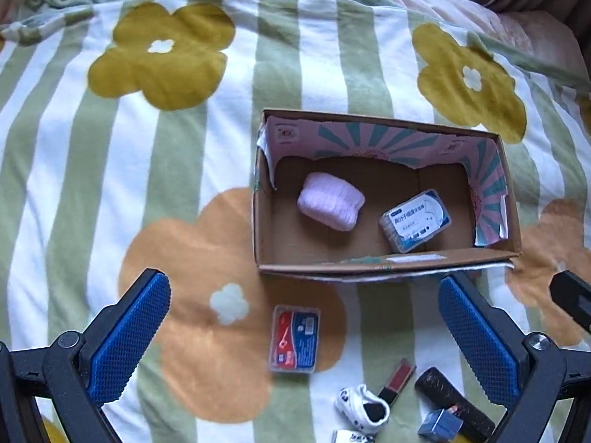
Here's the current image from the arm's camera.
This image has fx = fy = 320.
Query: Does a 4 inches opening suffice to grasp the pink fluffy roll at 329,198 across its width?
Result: yes
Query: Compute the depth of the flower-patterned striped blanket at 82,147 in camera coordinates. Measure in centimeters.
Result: approx. 37.3 centimeters
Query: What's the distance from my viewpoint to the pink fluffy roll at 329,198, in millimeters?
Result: approx. 379 millimeters
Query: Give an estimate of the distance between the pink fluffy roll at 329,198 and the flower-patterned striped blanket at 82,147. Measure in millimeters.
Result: approx. 355 millimeters
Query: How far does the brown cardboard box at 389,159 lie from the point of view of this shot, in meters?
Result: approx. 0.435 meters
